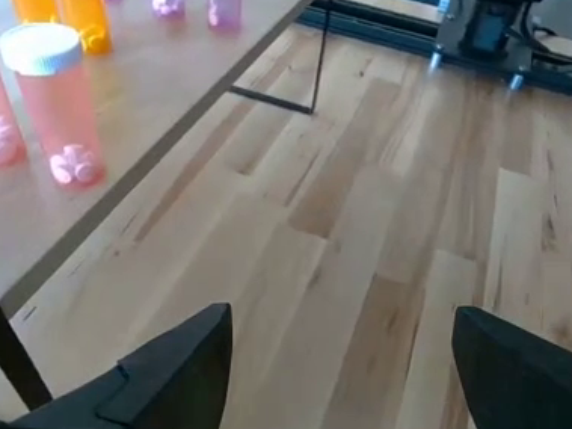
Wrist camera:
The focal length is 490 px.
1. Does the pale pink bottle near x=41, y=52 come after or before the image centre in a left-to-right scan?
Before
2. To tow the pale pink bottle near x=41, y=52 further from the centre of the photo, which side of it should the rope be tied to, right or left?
Left
